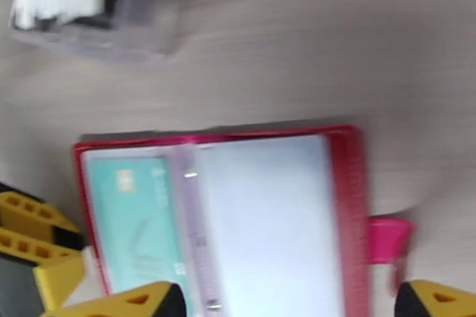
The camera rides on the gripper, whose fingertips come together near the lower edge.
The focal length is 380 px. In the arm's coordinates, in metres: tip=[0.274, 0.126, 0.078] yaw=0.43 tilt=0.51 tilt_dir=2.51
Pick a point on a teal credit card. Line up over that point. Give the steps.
Teal credit card: at (138, 232)
Going straight down, the gripper lands at: (343, 226)
Gap right in the picture ≈ -0.105 m
Gap up in the picture ≈ -0.012 m
Picture right, in the arm's axes = (cos(yaw), sin(yaw)) = (cos(0.43), sin(0.43)) = (0.909, 0.417)
Picture up, in the arm's axes = (-sin(yaw), cos(yaw)) = (-0.417, 0.909)
Move = gap right * picture right + gap up * picture up = -0.105 * (0.909, 0.417) + (-0.012) * (-0.417, 0.909) = (-0.090, -0.055) m
Target = tip + move = (0.274, 0.126) + (-0.090, -0.055) = (0.184, 0.071) m
Length of the move = sqrt((-0.090)^2 + (-0.055)^2) = 0.105 m
Lined up to begin with (within 0.02 m)? 0.105 >= 0.02, so no
